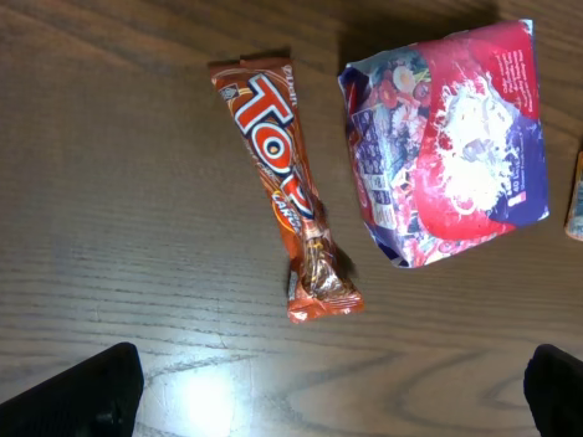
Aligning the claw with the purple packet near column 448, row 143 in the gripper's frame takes 6.7 centimeters right and 1.2 centimeters up.
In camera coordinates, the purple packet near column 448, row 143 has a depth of 23.2 centimeters.
